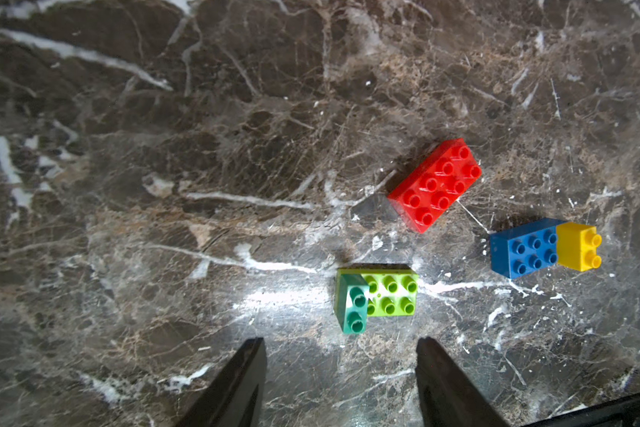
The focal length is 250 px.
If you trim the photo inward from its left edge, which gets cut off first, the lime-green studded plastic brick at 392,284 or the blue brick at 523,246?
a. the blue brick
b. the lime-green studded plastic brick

b.

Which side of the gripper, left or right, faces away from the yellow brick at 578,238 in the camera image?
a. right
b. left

b.

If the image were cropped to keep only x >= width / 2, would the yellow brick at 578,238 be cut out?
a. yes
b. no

b.

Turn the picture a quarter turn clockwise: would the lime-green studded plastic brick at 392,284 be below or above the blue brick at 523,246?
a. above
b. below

a.

